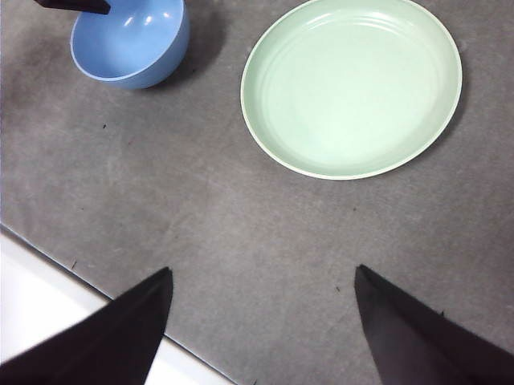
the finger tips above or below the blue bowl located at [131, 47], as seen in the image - Below.
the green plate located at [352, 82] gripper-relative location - Right by 88 millimeters, up by 43 millimeters, forward by 273 millimeters.
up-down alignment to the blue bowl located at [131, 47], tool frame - Up by 75 millimeters.
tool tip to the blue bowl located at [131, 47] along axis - 366 millimeters.
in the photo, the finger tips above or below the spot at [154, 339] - Above.
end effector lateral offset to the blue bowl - Left by 159 millimeters.
